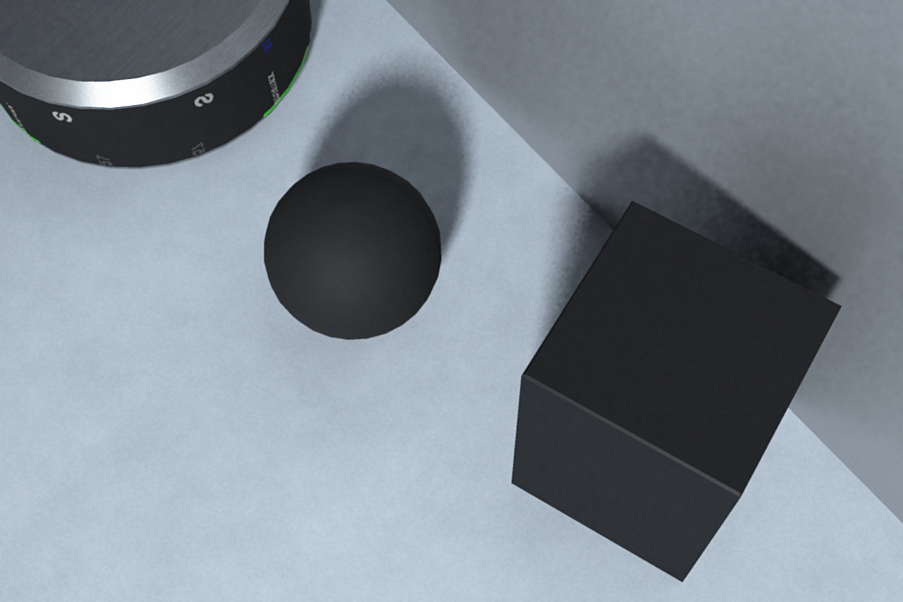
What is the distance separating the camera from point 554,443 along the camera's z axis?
235 mm

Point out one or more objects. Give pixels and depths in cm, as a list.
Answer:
- block (663, 388): 21.4 cm

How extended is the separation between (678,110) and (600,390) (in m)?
0.06

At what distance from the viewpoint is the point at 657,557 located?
258 millimetres

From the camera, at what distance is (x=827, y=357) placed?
25.1 cm

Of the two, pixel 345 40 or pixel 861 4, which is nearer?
pixel 861 4

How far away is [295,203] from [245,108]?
49mm

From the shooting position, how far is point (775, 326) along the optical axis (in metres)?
0.22

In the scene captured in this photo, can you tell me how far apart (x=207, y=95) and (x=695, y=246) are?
12.5 cm

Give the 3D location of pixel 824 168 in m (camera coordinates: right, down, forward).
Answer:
(0.064, -0.023, 0.213)

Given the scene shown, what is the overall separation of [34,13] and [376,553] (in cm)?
14.8

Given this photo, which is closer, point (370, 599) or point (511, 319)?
point (370, 599)

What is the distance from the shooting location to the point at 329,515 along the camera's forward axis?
0.27 metres

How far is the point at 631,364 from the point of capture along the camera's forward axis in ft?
0.71

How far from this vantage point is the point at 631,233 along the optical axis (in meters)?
0.23

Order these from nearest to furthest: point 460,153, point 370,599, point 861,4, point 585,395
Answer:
point 861,4 → point 585,395 → point 370,599 → point 460,153

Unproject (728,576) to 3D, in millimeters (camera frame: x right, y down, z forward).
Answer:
(59, 59, 264)

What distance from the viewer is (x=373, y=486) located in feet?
0.90
